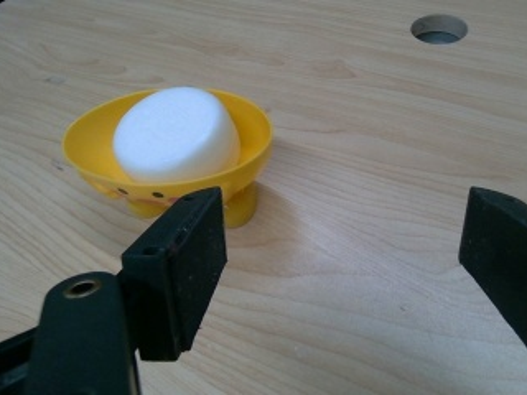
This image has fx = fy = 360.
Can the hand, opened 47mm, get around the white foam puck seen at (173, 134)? no
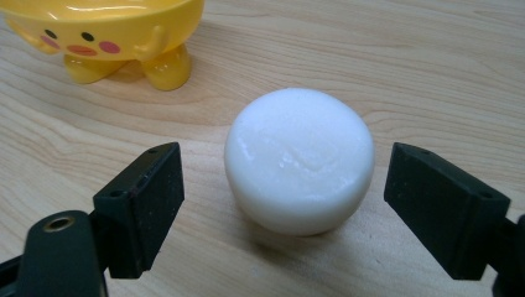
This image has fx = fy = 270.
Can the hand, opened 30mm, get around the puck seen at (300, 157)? no
